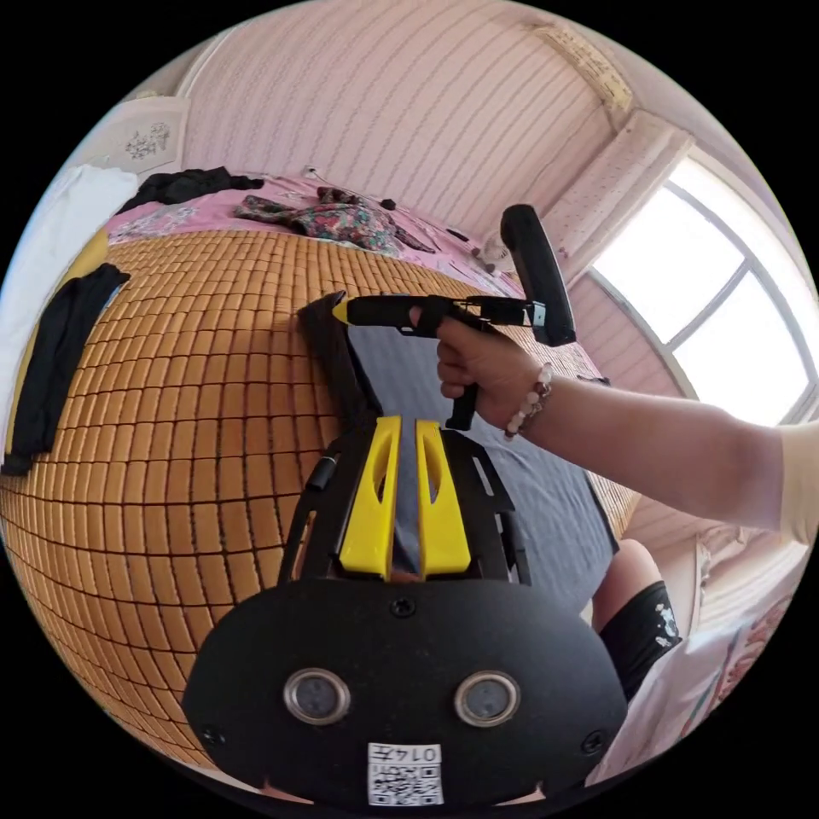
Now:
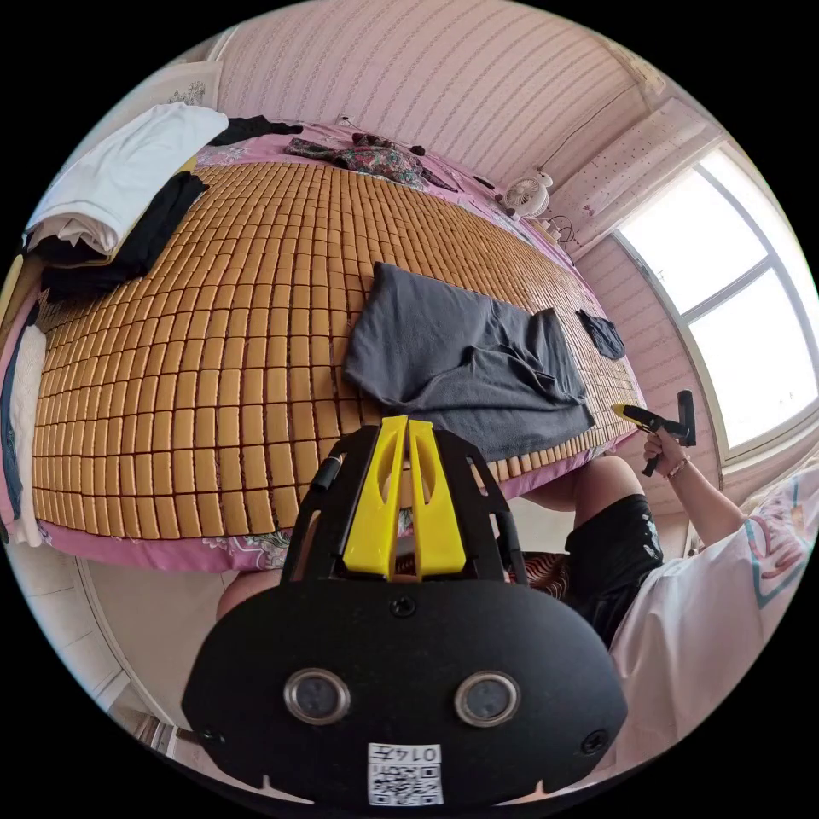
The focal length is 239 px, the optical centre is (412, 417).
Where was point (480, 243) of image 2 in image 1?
hidden
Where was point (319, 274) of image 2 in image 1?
[258, 463]
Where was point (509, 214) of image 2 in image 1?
[490, 271]
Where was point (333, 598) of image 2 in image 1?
on the gripper
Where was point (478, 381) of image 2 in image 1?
hidden
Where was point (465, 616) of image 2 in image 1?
on the gripper
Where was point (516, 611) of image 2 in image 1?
on the gripper
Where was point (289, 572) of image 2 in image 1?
on the gripper
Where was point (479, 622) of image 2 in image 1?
on the gripper
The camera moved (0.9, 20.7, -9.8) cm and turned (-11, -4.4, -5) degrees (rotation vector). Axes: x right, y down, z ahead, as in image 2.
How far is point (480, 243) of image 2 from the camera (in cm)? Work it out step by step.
Same point in image 1: hidden, so can't triangulate
Depth: about 60.8 cm
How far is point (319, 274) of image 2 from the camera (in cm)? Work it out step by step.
Same point in image 1: (258, 463)
Lens distortion: too large to triangulate
Depth: about 30.7 cm
